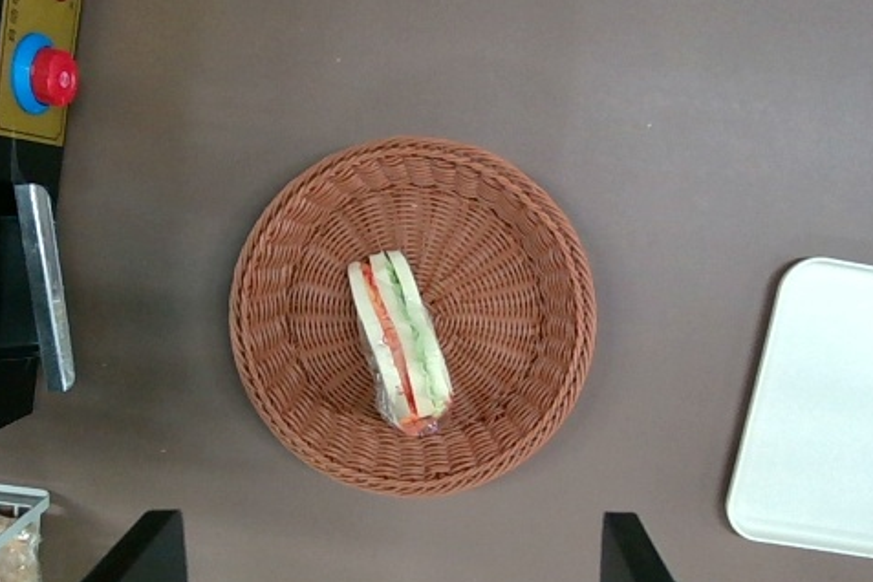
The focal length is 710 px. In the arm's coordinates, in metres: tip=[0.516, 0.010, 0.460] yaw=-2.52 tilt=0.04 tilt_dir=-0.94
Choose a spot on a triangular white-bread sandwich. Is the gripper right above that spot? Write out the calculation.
Triangular white-bread sandwich: at (407, 363)
Where the gripper would land: (434, 292)
Offset right in the picture ≈ -0.019 m
Offset up in the picture ≈ -0.042 m
Picture right, in the arm's axes = (cos(yaw), sin(yaw)) = (cos(-2.52), sin(-2.52)) = (-0.813, -0.582)
Picture up, in the arm's axes = (-sin(yaw), cos(yaw)) = (0.582, -0.813)
Move = offset right * picture right + offset up * picture up = -0.019 * (-0.813, -0.582) + (-0.042) * (0.582, -0.813) = (-0.009, 0.045) m
Target = tip + move = (0.516, 0.010) + (-0.009, 0.045) = (0.507, 0.055) m
Length of the move = sqrt((-0.009)^2 + 0.045^2) = 0.046 m
Lined up (within 0.02 m)? 0.046 >= 0.02, so no
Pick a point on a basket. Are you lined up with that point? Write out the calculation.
Basket: at (493, 249)
Where the gripper would land: (434, 292)
Offset right in the picture ≈ 0.050 m
Offset up in the picture ≈ 0.036 m
Picture right, in the arm's axes = (cos(yaw), sin(yaw)) = (cos(-2.52), sin(-2.52)) = (-0.813, -0.582)
Picture up, in the arm's axes = (-sin(yaw), cos(yaw)) = (0.582, -0.813)
Move = offset right * picture right + offset up * picture up = 0.050 * (-0.813, -0.582) + 0.036 * (0.582, -0.813) = (-0.020, -0.058) m
Target = tip + move = (0.516, 0.010) + (-0.020, -0.058) = (0.496, -0.048) m
Length of the move = sqrt((-0.020)^2 + (-0.058)^2) = 0.061 m
Lined up (within 0.02 m)? 0.061 >= 0.02, so no
